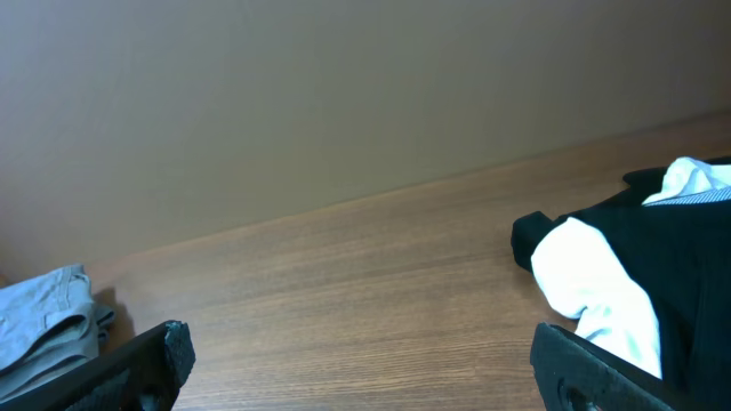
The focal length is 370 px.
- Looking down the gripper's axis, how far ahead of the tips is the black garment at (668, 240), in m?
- 0.208 m
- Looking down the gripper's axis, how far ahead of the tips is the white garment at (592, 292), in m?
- 0.159 m
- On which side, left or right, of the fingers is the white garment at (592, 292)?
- right
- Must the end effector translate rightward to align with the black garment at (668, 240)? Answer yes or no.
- yes
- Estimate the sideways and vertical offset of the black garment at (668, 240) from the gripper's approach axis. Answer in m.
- 0.266 m to the right, 0.091 m down
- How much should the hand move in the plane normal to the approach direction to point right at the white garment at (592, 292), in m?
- 0.176 m to the right, 0.109 m down
